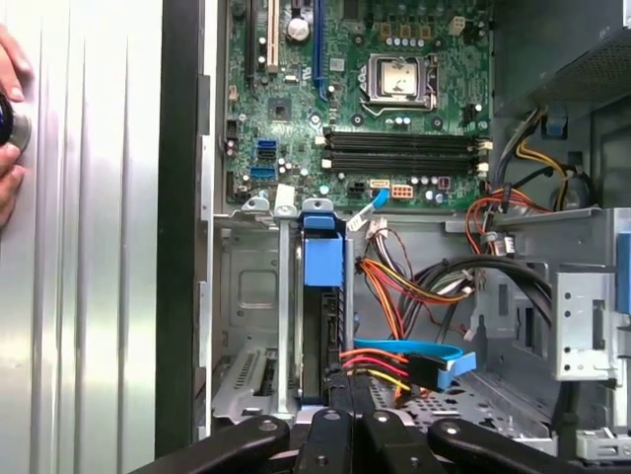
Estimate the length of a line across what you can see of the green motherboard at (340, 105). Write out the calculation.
True size ≈ 24.3 cm
Endpoints: (228, 105), (489, 105)
Size in pixels = 489 - 228 = 261 px
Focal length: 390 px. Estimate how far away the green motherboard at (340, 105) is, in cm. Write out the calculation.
Distance = focal length * true size / size in pixels = 390 * 24.3 / 261 = 36.3 cm
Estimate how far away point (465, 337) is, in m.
0.37
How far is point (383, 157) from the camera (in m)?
0.35
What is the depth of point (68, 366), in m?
0.36
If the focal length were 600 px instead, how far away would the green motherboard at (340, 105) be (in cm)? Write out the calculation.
Distance = focal length * true size / size in pixels = 600 * 24.3 / 261 = 55.9 cm
